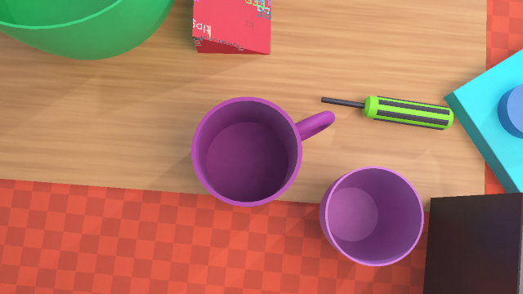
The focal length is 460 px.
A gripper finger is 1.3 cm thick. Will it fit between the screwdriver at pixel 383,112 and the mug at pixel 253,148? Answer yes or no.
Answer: yes
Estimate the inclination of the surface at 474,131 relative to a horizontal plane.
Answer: about 89°
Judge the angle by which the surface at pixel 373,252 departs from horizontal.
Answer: about 82°
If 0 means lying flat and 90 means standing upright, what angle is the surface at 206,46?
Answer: about 90°
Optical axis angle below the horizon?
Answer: about 82°
